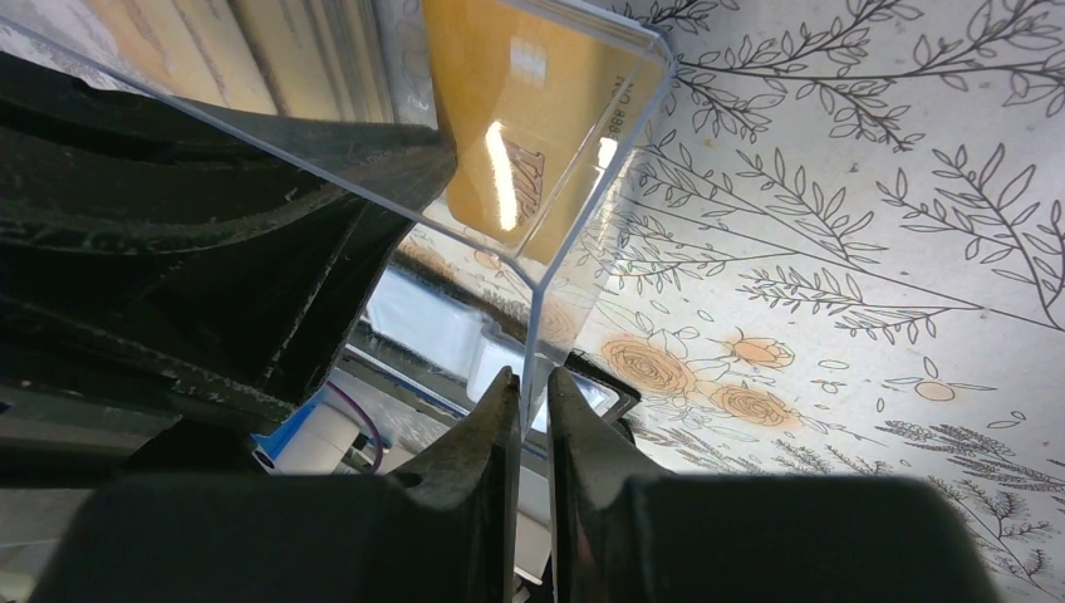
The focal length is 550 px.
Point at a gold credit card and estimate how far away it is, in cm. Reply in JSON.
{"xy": [530, 76], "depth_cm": 12.4}
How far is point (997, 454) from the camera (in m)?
0.157
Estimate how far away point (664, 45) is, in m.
0.107
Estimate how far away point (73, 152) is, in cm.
7.2
